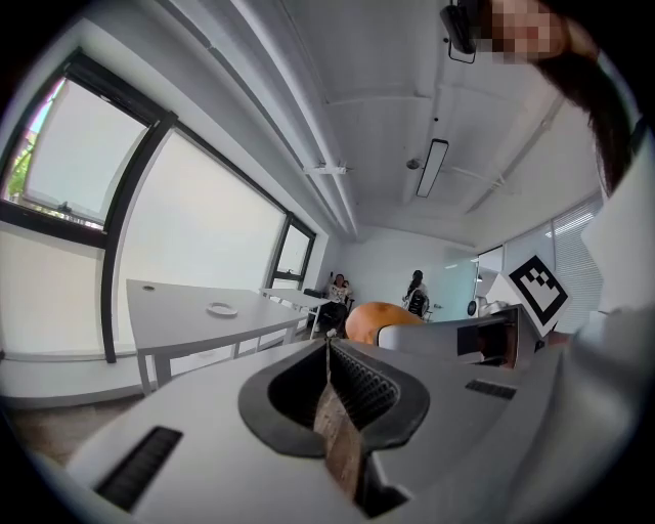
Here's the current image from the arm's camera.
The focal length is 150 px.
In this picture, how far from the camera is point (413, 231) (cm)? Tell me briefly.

Seen from the camera, point (413, 231) lies at a depth of 330.1 centimeters.

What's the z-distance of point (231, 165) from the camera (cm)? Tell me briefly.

The distance between the lens and point (231, 165) is 110.6 centimeters.

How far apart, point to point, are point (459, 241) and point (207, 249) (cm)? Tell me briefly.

Point (207, 249) lies at a distance from point (459, 241) of about 449.8 centimeters.

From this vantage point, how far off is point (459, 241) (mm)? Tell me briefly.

The camera sees point (459, 241) at a depth of 2952 millimeters.

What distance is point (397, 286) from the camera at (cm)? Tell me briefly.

Point (397, 286) lies at roughly 317.4 centimeters from the camera.

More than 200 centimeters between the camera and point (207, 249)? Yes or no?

no

